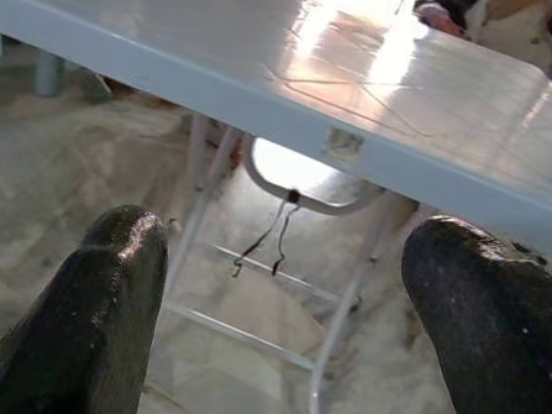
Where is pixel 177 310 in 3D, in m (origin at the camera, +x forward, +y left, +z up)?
(1.011, 0.200, -0.208)

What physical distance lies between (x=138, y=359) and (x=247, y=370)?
108.6 centimetres

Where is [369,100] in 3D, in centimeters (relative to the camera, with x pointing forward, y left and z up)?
(50.4, -9.4, 10.7)

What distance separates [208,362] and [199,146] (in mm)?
496

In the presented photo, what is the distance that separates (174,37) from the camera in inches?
18.78

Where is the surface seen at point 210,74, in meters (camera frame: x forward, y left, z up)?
(0.443, 0.059, 0.119)

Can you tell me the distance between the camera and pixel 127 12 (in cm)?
49.8

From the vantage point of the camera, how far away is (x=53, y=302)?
67mm

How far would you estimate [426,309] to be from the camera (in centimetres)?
9.8

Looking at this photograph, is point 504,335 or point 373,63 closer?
point 504,335

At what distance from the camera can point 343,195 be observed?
37.36 inches

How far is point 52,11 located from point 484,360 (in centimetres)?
48.3

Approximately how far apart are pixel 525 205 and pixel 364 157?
0.141 metres

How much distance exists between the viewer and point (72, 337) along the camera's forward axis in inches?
2.41

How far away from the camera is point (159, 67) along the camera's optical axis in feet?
1.475

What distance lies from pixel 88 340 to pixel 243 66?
43.5cm

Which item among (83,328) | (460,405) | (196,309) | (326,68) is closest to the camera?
(83,328)

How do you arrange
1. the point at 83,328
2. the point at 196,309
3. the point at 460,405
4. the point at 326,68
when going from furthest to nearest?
1. the point at 196,309
2. the point at 326,68
3. the point at 460,405
4. the point at 83,328

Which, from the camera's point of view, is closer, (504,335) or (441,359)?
(504,335)

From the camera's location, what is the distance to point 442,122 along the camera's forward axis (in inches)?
20.32

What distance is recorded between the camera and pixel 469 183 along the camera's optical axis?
43.6cm

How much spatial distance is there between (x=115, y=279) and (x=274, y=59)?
0.474 metres

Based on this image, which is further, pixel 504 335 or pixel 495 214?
pixel 495 214
